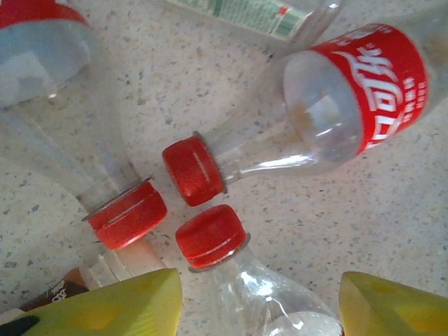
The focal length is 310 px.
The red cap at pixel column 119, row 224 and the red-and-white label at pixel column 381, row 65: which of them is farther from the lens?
The red-and-white label
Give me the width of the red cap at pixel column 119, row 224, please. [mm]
18 millimeters
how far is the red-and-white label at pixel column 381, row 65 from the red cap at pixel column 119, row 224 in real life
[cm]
13 centimeters
